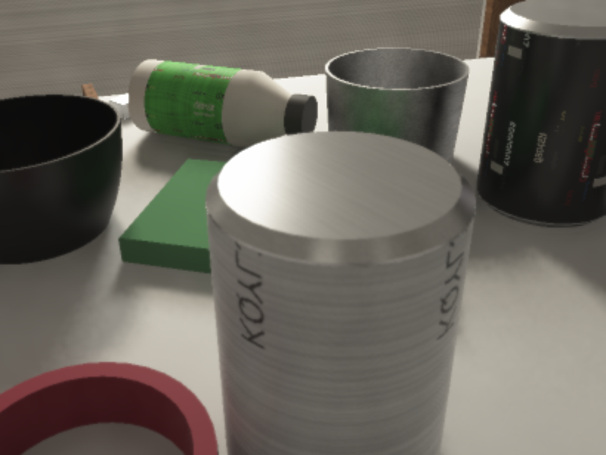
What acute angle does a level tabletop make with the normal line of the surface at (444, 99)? 3 degrees
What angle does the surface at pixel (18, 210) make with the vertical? 9 degrees
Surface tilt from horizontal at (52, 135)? 79 degrees
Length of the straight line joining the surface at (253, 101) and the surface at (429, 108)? 117mm
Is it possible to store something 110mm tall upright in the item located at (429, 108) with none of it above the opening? No
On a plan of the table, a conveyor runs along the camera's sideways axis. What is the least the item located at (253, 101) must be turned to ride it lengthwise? 23 degrees
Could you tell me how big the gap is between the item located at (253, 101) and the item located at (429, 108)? 10mm
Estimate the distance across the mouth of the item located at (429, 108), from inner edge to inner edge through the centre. 86mm
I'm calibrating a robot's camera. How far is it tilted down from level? 31 degrees
